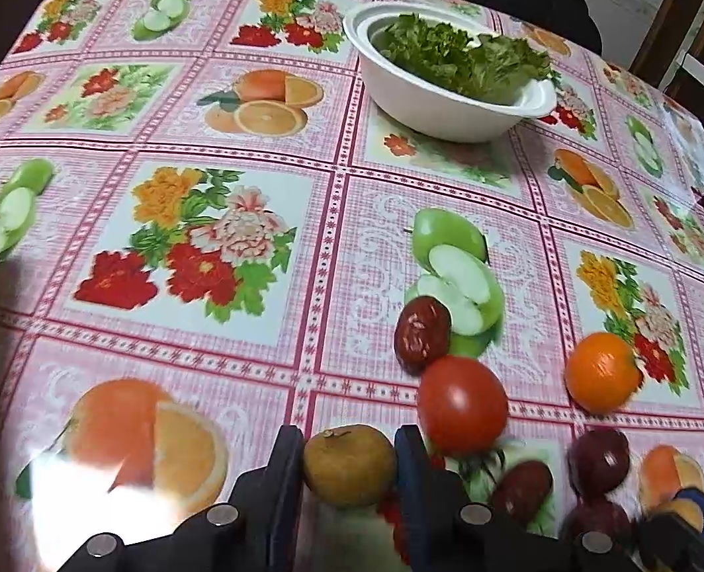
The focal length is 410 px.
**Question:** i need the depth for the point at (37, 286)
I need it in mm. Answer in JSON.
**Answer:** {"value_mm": 147}

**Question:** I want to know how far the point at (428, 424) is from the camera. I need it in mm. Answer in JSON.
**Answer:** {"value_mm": 128}

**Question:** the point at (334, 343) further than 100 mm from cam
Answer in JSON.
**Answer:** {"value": true}

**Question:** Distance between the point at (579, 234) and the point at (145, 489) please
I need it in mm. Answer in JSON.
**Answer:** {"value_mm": 262}

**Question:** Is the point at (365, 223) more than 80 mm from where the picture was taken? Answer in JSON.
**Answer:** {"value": true}

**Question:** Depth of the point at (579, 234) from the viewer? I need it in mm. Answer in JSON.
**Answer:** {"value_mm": 226}

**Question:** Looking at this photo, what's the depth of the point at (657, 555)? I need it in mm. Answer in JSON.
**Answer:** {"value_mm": 93}

